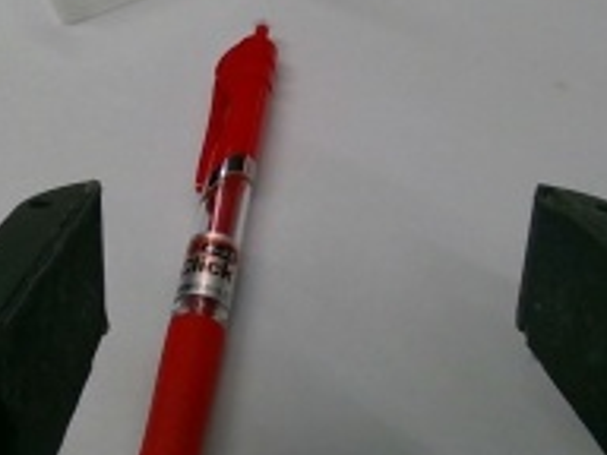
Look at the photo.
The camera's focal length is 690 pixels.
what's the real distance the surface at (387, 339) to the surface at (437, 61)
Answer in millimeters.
About 85 mm.
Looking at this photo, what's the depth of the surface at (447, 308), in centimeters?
About 14.6 cm.
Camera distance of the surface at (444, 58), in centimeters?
About 19.0 cm.
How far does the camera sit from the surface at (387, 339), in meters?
About 0.143 m.
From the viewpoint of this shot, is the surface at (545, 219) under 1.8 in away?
No.
